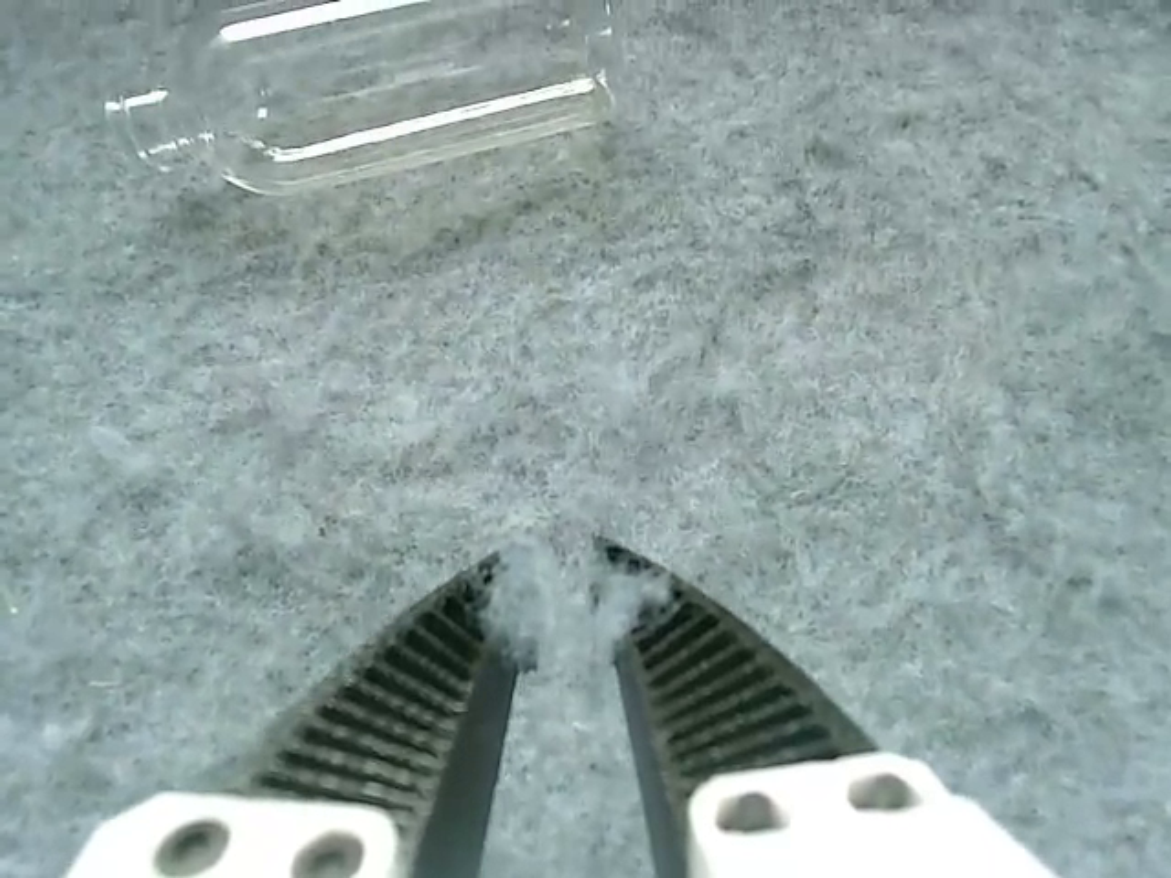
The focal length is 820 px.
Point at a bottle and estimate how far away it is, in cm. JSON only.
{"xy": [295, 96], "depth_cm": 21.7}
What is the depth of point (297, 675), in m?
0.163
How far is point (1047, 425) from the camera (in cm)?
17.9
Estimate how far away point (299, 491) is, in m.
0.177
